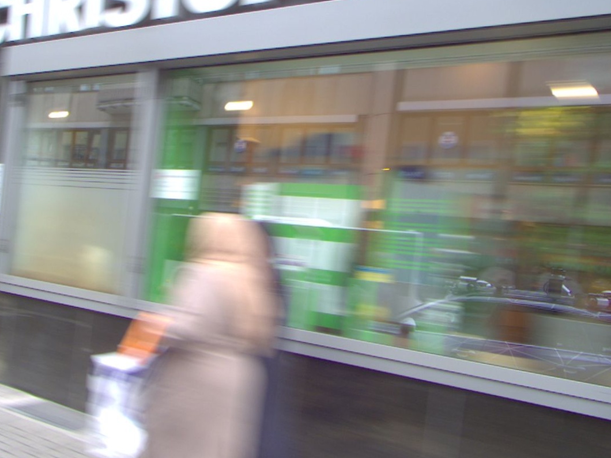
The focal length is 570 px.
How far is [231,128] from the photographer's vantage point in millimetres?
4374

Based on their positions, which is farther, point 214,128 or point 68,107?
point 68,107

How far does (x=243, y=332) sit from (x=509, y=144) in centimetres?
203

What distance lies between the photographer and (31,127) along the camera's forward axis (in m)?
5.26

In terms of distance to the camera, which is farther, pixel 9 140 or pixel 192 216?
pixel 9 140

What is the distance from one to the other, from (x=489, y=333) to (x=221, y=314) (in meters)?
2.17

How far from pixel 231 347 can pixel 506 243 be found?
7.46ft

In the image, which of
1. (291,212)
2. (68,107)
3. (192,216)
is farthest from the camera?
(68,107)

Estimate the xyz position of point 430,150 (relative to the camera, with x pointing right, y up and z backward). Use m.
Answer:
(0.85, 0.51, -4.05)

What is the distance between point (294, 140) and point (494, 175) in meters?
1.50

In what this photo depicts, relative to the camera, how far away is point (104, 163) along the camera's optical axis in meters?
6.44

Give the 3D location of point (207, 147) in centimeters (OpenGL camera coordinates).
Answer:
(-83, 66, -481)

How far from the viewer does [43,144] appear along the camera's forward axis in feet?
17.5

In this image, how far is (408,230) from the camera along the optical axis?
154 inches

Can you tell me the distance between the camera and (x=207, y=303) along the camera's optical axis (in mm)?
2320

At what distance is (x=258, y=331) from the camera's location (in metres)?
2.49

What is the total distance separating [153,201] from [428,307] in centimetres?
215

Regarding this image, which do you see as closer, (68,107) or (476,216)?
(476,216)

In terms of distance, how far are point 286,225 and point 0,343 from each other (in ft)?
9.50

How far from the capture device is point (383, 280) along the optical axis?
425 cm

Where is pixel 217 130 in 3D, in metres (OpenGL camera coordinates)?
(-0.76, 0.81, -4.91)

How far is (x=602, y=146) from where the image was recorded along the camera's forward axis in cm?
342

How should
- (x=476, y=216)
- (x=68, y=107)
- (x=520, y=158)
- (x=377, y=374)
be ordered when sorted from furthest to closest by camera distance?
(x=68, y=107) → (x=476, y=216) → (x=520, y=158) → (x=377, y=374)
